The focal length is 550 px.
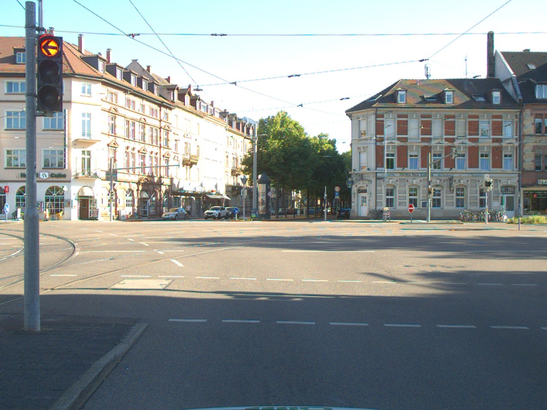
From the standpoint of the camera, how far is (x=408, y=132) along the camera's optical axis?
5826cm

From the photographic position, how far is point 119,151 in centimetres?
6237

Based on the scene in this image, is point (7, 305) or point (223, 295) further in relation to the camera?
point (223, 295)

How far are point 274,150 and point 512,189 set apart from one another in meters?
26.7

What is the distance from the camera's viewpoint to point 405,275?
464 inches

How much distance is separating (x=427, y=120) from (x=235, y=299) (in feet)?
176

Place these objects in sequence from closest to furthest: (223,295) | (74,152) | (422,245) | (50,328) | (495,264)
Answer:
(50,328)
(223,295)
(495,264)
(422,245)
(74,152)

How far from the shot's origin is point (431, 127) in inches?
2298

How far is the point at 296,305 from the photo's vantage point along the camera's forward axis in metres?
8.13

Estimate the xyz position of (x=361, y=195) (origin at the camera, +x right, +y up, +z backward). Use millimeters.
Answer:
(9499, 986, -59657)

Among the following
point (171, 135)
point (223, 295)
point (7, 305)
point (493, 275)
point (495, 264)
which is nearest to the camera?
point (7, 305)

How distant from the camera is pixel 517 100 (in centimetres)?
5901

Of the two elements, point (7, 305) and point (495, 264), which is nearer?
point (7, 305)

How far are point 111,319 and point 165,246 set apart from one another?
36.2ft

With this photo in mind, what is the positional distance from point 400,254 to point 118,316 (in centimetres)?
1077

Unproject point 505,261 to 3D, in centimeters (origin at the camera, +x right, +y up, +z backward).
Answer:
(615, -142, -1481)

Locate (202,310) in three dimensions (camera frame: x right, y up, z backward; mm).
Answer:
(-990, -1398, -7646)

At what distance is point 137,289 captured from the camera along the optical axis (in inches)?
353

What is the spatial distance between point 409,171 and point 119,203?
32.1 m

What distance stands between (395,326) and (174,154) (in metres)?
72.1

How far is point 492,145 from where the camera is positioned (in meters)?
58.7

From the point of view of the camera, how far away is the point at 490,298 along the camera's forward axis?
30.3 feet

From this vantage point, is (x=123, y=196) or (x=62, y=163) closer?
(x=62, y=163)
